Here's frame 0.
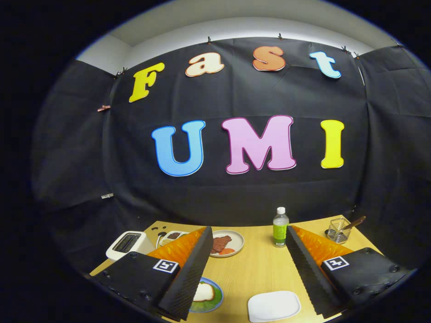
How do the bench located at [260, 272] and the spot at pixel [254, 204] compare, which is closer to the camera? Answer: bench located at [260, 272]
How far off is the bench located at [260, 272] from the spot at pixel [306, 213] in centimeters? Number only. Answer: 50.6
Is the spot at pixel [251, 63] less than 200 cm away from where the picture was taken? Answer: yes
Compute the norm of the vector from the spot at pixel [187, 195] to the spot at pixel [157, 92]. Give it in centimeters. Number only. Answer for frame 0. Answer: 76.1
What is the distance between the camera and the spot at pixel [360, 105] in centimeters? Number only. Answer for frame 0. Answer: 55.9
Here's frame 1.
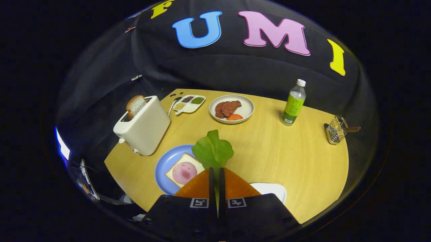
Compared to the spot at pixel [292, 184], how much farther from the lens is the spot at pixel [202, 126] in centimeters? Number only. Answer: 22.9
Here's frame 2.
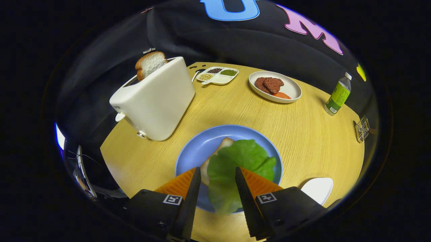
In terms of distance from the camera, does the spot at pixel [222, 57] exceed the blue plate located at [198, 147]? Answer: yes
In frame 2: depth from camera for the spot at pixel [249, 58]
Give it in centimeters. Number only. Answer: 48.4
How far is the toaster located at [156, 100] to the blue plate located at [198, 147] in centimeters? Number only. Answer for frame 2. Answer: 14.1
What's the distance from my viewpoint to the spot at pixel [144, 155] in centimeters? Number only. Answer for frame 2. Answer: 23.7
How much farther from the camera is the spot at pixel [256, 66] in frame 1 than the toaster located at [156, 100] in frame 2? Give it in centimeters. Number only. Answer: 30.1
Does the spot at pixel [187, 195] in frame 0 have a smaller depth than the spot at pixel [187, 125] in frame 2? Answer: no
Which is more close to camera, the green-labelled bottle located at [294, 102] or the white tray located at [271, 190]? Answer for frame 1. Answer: white tray
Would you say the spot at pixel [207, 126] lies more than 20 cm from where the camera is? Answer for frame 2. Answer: yes
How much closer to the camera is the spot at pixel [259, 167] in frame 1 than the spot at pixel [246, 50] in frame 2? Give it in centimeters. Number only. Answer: 15.2
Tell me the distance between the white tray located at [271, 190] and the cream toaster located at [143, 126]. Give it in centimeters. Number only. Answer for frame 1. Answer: 44.7
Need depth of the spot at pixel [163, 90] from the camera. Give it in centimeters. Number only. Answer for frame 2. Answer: 19.9
